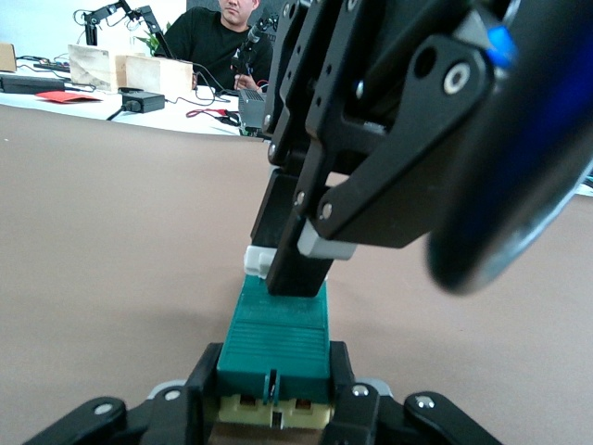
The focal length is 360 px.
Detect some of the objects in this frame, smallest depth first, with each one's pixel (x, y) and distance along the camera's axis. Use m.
- red paper: [58, 96]; 0.697 m
- black power adapter: [135, 101]; 0.707 m
- black box: [51, 82]; 0.763 m
- wooden block: [104, 69]; 0.920 m
- wooden block: [172, 79]; 1.010 m

